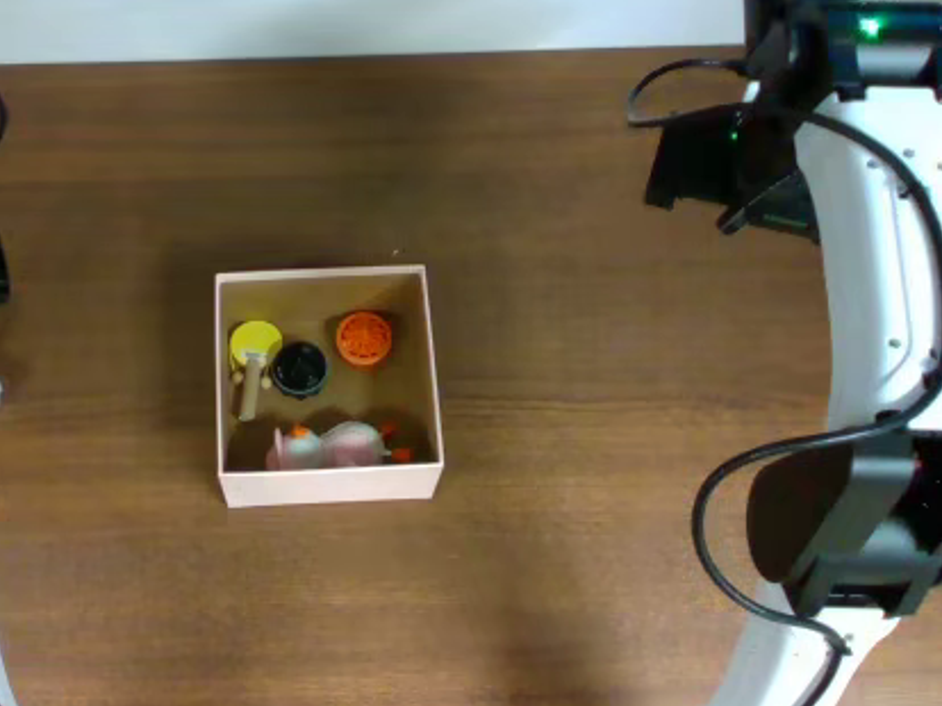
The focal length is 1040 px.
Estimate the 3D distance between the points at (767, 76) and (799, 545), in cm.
25.4
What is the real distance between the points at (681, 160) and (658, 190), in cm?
2.6
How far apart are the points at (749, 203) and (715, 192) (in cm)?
2.4
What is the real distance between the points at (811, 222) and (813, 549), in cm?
28.3
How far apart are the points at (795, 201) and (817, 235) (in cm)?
3.4
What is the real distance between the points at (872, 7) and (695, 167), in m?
0.19
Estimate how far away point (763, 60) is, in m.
0.58
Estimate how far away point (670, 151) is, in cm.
74.9
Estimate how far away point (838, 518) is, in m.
0.49
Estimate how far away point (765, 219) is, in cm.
71.9
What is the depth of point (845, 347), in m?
0.52
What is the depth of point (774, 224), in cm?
72.1
